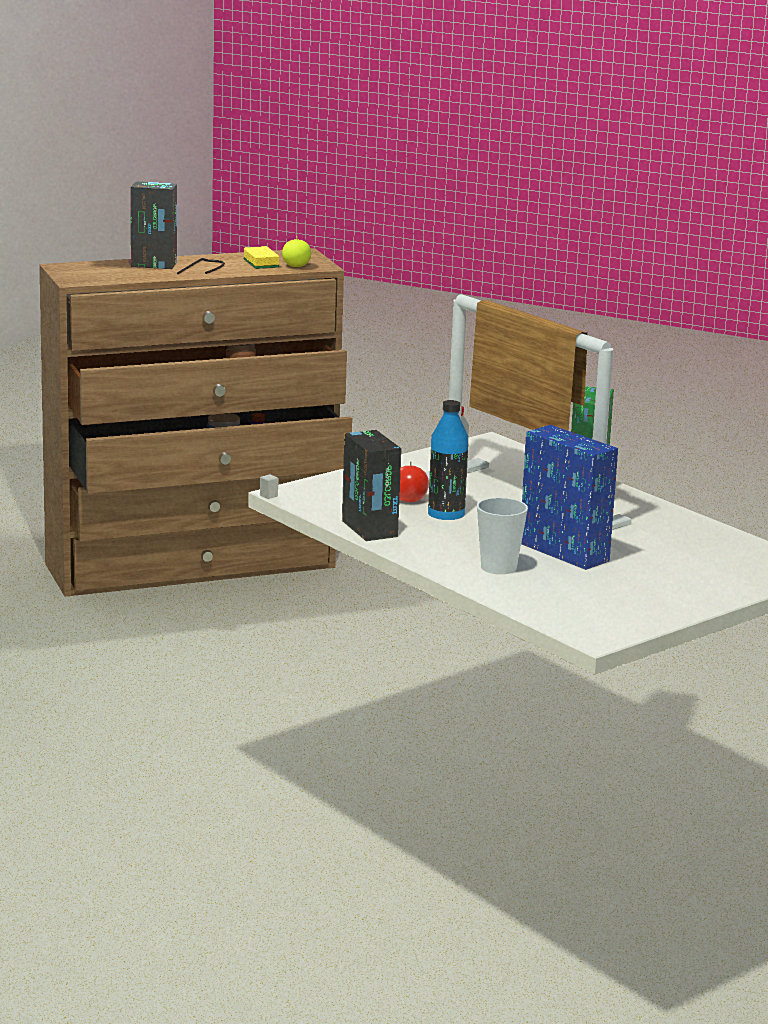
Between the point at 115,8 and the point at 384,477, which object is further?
the point at 115,8

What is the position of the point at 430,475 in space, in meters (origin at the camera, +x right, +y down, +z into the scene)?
(0.080, -0.063, 3.912)

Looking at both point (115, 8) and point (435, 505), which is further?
point (115, 8)

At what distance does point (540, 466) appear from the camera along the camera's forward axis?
374.7 cm

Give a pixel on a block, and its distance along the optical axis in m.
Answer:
(268, 486), 3.972 m

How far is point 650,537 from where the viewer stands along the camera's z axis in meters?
3.874

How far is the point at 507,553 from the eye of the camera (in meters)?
3.678

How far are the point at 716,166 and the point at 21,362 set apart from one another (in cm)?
227.7

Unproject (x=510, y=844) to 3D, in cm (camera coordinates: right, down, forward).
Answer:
(23.2, 61.0, 415.3)

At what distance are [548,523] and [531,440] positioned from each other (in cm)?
14.1

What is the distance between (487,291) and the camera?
25.151 feet

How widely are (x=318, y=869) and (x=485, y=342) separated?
0.985m

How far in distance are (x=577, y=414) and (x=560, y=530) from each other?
1.124 ft

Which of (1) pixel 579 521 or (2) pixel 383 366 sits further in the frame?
(2) pixel 383 366

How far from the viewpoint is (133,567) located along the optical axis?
517.6 centimetres

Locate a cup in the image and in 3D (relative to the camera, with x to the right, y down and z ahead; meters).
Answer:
(500, 533), at (0.188, 0.035, 3.659)

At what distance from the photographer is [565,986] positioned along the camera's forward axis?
3.716 m

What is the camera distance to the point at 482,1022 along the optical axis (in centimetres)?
361.0

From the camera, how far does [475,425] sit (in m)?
6.400
